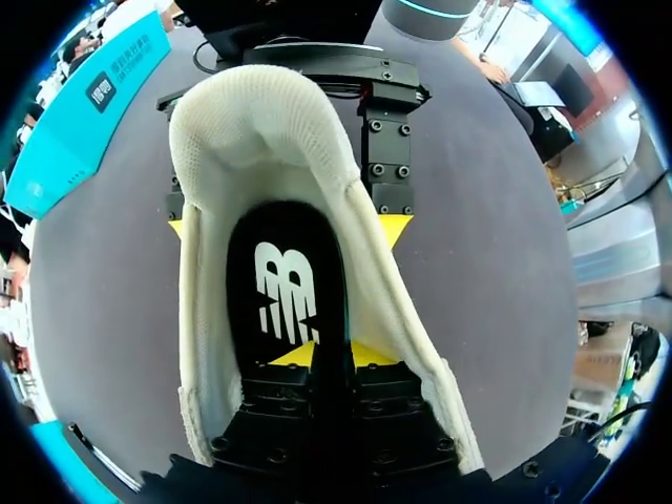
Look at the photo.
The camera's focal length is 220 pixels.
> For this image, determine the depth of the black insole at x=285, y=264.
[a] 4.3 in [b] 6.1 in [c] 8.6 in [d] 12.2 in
a
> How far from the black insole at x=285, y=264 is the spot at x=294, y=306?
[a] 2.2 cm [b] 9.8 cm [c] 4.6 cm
a
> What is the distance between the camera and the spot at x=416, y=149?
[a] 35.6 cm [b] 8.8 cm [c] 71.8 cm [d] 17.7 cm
d
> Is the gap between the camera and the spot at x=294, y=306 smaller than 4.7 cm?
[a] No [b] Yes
a
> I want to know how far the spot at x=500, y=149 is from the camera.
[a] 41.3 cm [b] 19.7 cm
b
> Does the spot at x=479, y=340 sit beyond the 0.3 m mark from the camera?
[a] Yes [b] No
b
